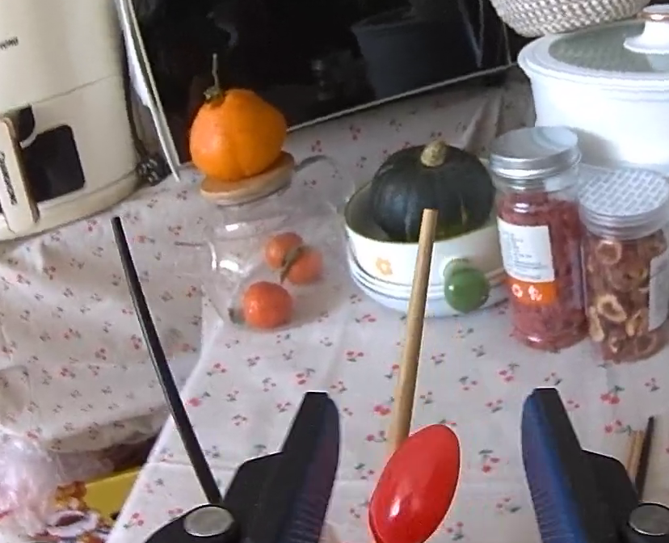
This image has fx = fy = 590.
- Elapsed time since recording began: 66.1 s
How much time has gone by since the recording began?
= 66.1 seconds have gone by since the recording began.
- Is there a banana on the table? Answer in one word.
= No
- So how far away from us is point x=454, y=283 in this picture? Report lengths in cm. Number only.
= 39.6
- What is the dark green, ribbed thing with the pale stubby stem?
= It is a dark green squash, or pumpkin.
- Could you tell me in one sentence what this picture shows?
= A gripper reaches over a table with a cherry-patterned cloth that holds a dark green squash in a bowl, a glass pitcher, jars of dried food, small orange fruits and a shiny red spoon-like object.
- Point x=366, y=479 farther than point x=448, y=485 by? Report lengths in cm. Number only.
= 19.2
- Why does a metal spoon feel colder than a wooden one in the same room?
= Metal conducts heat away from your hand faster than wood does.
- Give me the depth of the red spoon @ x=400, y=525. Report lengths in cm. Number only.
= 16.9
